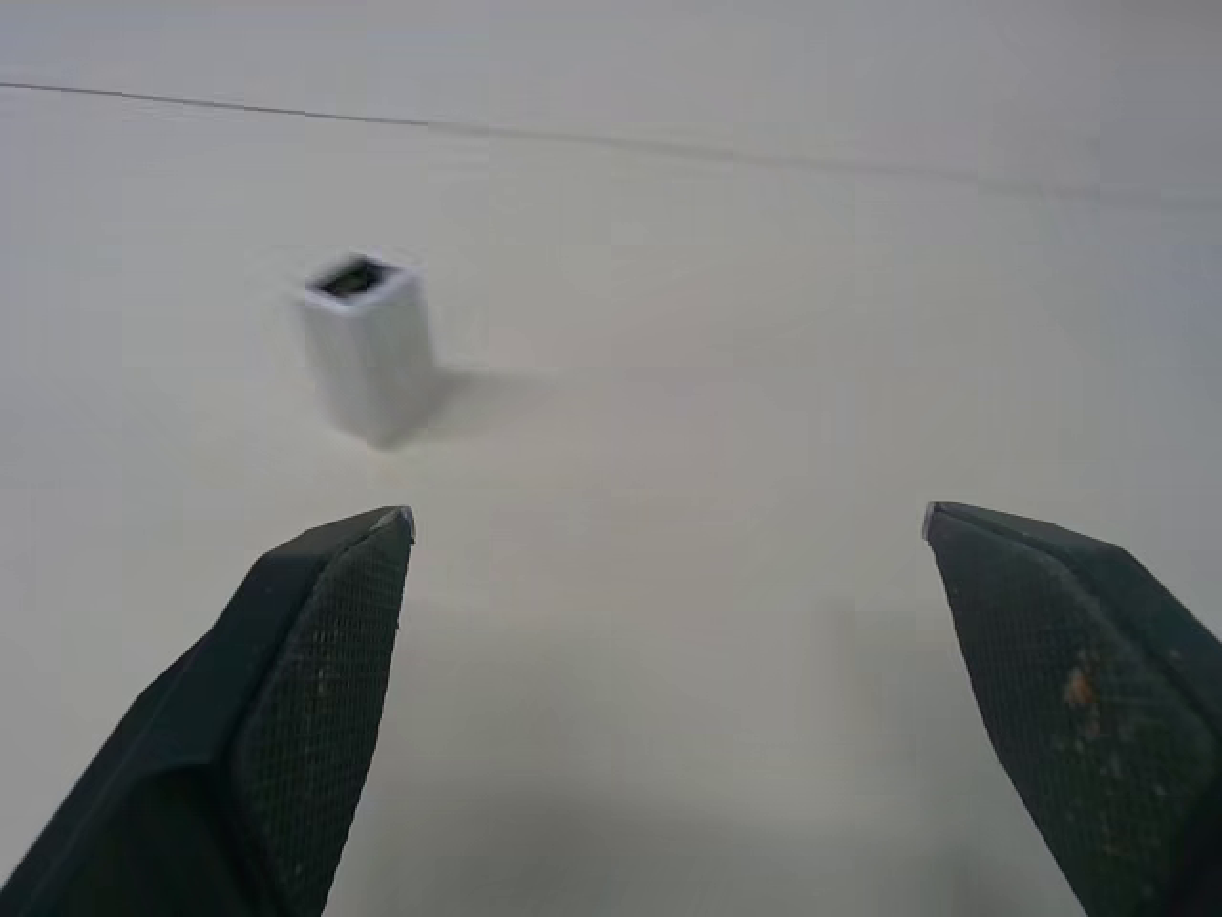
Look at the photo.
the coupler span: 0.04 m
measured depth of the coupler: 0.14 m
